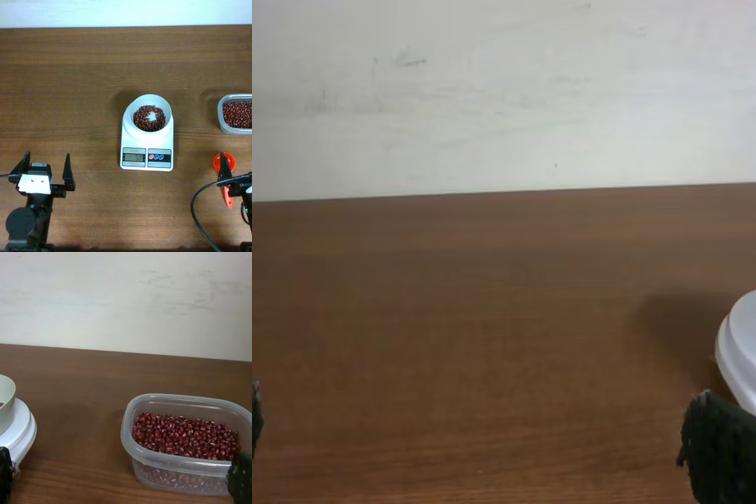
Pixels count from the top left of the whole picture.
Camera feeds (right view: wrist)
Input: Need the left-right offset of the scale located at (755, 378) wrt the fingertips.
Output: right by 0.174 meters
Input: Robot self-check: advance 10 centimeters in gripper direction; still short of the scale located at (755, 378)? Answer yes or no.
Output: yes
